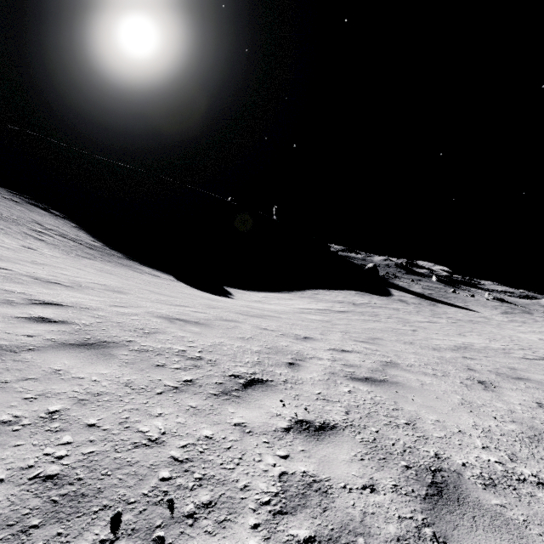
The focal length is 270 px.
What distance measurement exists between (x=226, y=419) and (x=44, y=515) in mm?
1434

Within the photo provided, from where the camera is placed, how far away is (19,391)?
7.53 ft

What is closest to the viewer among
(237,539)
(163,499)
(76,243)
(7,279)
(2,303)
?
(237,539)

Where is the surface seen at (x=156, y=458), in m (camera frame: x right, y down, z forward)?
(-0.82, 1.33, 1.94)

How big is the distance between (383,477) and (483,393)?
4.55 meters

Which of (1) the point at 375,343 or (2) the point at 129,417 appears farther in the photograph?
(1) the point at 375,343

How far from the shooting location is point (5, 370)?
2.55 metres

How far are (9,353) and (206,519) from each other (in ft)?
9.15

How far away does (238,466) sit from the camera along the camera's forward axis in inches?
80.7

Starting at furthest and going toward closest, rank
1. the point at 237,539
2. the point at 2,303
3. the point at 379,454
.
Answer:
the point at 2,303
the point at 379,454
the point at 237,539

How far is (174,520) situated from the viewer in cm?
153

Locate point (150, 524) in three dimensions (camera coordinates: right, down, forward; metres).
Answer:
(-0.66, 1.37, 1.48)

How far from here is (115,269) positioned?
19.4 m

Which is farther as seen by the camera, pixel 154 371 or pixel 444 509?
pixel 154 371

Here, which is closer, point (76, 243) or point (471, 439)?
point (471, 439)

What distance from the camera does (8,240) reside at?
14.9 meters

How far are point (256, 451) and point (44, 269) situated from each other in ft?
34.6

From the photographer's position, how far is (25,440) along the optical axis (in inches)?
71.4

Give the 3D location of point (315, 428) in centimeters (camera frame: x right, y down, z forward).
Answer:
(45, 161, 280)

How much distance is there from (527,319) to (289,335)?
55.8 meters

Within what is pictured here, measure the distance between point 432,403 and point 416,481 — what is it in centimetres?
233

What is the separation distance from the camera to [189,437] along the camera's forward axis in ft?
7.33

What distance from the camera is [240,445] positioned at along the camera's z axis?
2285 millimetres
